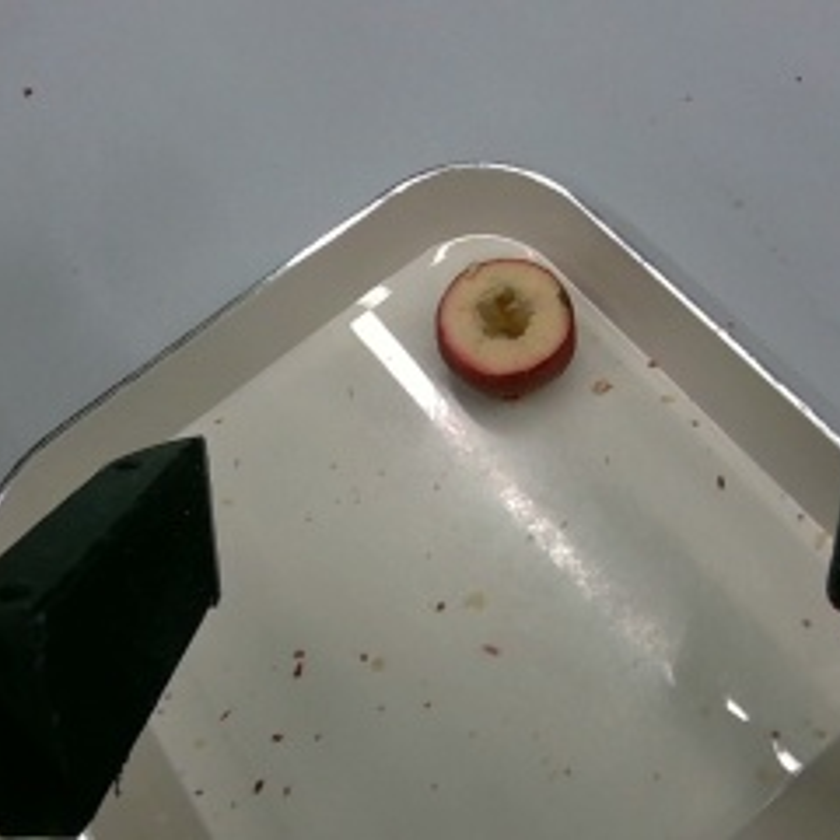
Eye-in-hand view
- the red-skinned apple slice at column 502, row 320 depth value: 159 millimeters.
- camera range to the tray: 149 millimeters.
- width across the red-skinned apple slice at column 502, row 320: 28 millimeters.
